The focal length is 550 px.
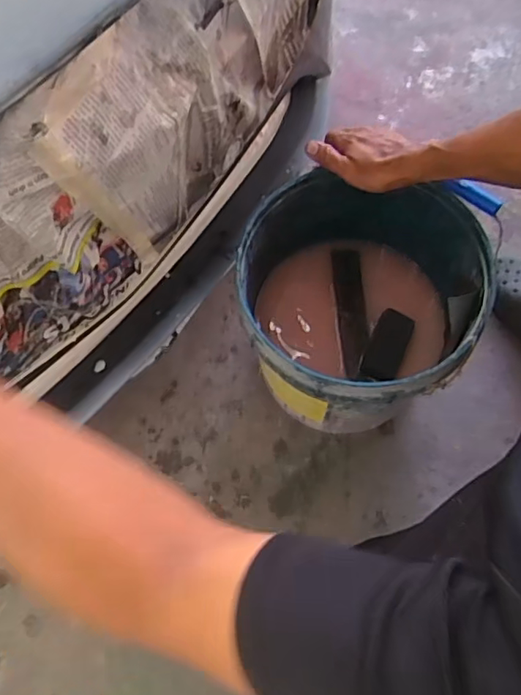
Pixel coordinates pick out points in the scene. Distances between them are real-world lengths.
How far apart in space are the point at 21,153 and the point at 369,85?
1.04 meters

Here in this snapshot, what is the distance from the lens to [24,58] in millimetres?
337

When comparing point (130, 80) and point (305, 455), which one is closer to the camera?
point (130, 80)

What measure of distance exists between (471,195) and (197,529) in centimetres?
56.0

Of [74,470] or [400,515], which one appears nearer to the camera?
[74,470]

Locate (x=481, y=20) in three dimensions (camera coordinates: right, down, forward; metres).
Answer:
(0.523, -0.774, 1.289)

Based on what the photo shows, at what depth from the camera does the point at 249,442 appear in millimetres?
925

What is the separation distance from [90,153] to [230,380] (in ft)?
1.90

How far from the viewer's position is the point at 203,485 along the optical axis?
2.859 feet

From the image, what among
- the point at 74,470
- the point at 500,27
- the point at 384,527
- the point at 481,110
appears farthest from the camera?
the point at 500,27

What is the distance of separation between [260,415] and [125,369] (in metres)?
0.28

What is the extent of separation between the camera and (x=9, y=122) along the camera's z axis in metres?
0.35

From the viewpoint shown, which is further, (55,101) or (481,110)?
(481,110)

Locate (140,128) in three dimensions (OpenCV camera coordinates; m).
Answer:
(-0.096, -0.175, 0.436)

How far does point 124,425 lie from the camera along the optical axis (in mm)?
899

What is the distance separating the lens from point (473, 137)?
1.872ft

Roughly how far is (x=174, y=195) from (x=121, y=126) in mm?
142

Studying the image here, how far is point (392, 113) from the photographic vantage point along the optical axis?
1.18 metres

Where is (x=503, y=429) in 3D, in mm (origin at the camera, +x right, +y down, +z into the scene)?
(404, 137, 905)

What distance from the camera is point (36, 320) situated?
20.83 inches

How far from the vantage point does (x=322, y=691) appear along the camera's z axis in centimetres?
22.8

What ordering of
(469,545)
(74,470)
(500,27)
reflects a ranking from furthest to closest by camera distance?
(500,27) → (469,545) → (74,470)

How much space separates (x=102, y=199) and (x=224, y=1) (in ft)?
0.66
